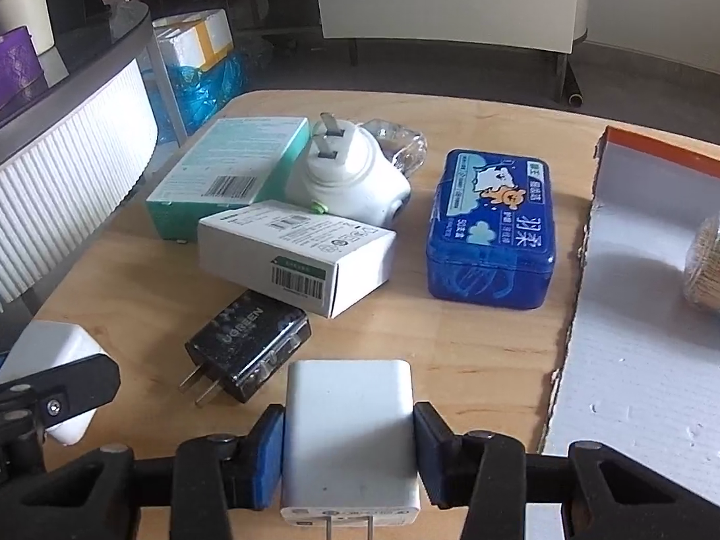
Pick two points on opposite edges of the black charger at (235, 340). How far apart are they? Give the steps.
True size ≈ 3.5 cm
Edge pixels: (213, 318), (271, 376)
Size in pixels = √((271 - 213)² + (376 - 318)²) = 82 px
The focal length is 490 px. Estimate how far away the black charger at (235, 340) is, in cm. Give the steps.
Depth = focal length · true size / size in pixels = 490 · 3.5 / 82 = 20.9 cm
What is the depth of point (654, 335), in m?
0.197
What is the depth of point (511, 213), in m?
0.219
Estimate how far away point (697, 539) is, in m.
0.050
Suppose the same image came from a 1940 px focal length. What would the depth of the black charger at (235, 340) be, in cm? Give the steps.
Depth = focal length · true size / size in pixels = 1940 · 3.5 / 82 = 82.8 cm
